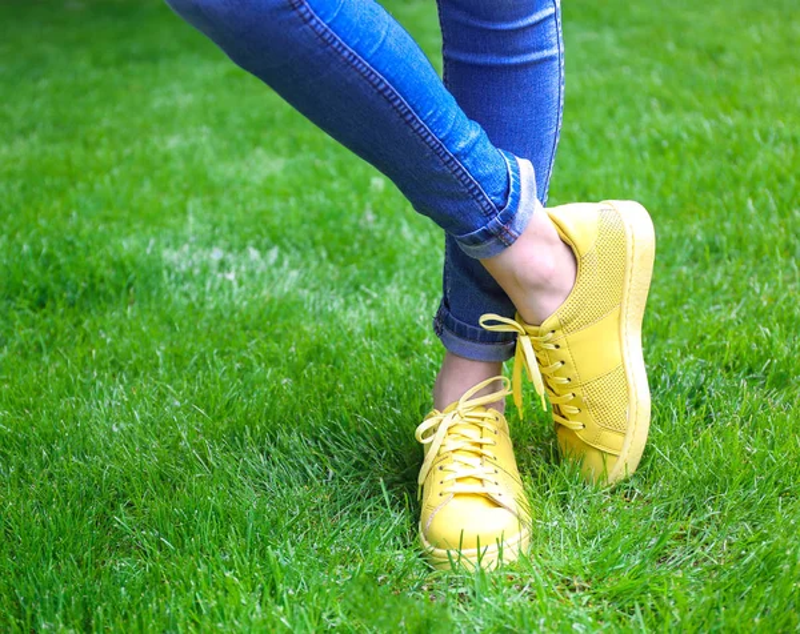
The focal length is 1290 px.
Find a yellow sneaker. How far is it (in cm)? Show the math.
Location: (594, 340)
Edge pixels: (588, 478), (602, 204)
Span in pixels = √((602 - 588)² + (478 - 204)²) = 274 px
Actual span ≈ 26.4 cm
Depth = focal length · actual span / span in pixels = 1290 · 26.4 / 274 = 124.3 cm
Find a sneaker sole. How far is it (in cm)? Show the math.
Location: (632, 330)
Edge pixels: (630, 474), (638, 203)
Span in pixels = √((638 - 630)² + (474 - 203)²) = 271 px
Actual span ≈ 26.1 cm
Depth = focal length · actual span / span in pixels = 1290 · 26.1 / 271 = 124.2 cm
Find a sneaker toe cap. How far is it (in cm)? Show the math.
Location: (471, 525)
Edge pixels: (423, 526), (522, 522)
Span in pixels = √((522 - 423)² + (526 - 522)²) = 99 px
Actual span ≈ 8.9 cm
Depth = focal length · actual span / span in pixels = 1290 · 8.9 / 99 = 116.0 cm
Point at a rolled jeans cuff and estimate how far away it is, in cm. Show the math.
Location: (507, 215)
Edge pixels: (479, 259), (532, 165)
Span in pixels = √((532 - 479)² + (259 - 165)²) = 108 px
Actual span ≈ 9.4 cm
Depth = focal length · actual span / span in pixels = 1290 · 9.4 / 108 = 112.3 cm
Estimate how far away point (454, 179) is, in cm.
108.0
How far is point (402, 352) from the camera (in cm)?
156.4
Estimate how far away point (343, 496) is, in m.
1.269
